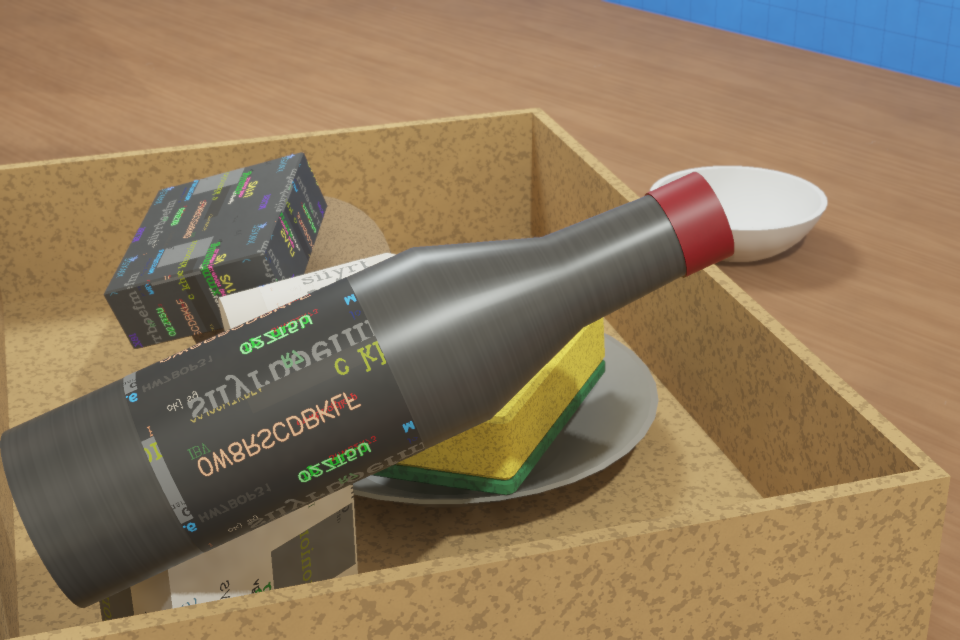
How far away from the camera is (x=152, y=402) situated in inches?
17.51

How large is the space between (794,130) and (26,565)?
2.067 feet

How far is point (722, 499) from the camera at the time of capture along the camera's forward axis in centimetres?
59.9

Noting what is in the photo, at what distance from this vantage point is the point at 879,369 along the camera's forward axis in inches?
27.70

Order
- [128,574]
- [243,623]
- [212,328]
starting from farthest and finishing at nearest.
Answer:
1. [212,328]
2. [128,574]
3. [243,623]

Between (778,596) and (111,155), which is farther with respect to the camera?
(111,155)

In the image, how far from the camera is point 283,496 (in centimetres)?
45.2

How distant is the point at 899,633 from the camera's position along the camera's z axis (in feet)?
1.65

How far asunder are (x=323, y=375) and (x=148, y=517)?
0.07m

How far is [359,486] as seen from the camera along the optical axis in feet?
1.94

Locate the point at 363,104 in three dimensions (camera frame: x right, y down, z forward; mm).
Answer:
(-83, -154, 1075)

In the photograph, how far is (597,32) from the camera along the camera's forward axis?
124.3cm

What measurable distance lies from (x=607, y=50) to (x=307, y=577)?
29.52 inches

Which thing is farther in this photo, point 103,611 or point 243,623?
point 103,611

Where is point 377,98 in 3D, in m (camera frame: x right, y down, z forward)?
(-0.074, -0.160, 1.088)

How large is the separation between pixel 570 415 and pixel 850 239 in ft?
0.99

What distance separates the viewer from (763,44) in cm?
120.5

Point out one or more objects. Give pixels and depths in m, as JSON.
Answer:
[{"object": "box", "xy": [215, 247], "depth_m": 0.604}]
